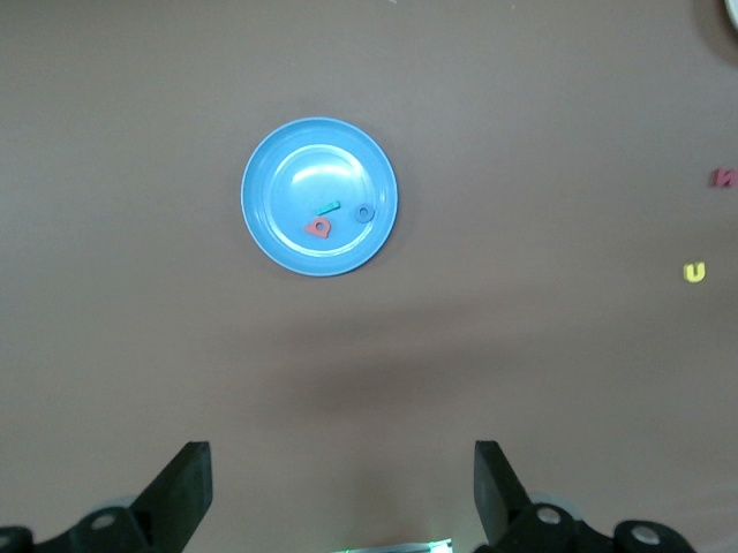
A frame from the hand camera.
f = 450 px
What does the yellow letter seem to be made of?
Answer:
It looks like plastic or foam, though I can't tell which from here.
For the log: distance between pixel x=206, y=437 and pixel x=293, y=332 (inches)? Just the number.
Answer:
8.1
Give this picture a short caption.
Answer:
A blue plate holding small letter pieces sits on a plain surface, with more letters off to the right.
Could you work out the distance between the blue plate @ x=283, y=237 and pixel x=254, y=394 (inches)? Just the number.
Answer:
9.0
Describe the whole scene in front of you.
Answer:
I'm looking at a plain grey-brown surface with a round blue plate on it, which holds three small pieces in red, blue and green. Off to the right are a yellow U and a reddish letter, with the edge of something pale in the top right corner. My two dark gripper fingers show at the bottom, with part of a pale, greenish object between them at the very edge.
